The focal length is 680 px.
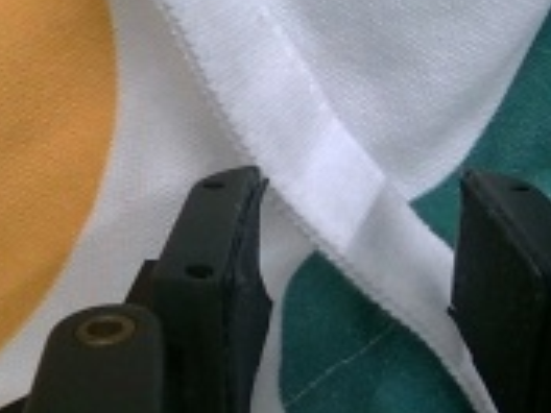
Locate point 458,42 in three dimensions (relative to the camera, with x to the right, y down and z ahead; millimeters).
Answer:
(35, -32, 130)

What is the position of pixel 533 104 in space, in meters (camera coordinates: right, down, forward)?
(0.054, -0.021, 0.140)

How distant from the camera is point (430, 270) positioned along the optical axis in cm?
12.2

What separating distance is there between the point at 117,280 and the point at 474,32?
0.08m

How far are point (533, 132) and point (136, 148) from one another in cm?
8.1

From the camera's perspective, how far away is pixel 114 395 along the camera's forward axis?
6.4 cm

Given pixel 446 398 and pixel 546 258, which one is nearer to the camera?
pixel 546 258

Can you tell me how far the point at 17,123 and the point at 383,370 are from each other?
8.4 cm

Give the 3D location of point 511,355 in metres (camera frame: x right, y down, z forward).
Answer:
(0.030, 0.019, 0.084)

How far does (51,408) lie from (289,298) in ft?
0.22

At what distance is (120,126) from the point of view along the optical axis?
0.13m

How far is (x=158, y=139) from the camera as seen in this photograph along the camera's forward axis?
12.8 cm

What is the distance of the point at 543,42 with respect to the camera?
141mm

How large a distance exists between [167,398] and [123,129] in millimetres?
72

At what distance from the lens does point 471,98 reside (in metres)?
0.13

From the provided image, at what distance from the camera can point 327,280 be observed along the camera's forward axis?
124mm

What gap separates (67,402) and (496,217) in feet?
0.19

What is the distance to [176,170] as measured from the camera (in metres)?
0.13

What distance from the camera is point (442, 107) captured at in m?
0.13

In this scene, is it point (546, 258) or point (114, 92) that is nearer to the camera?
point (546, 258)

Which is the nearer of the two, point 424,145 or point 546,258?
point 546,258
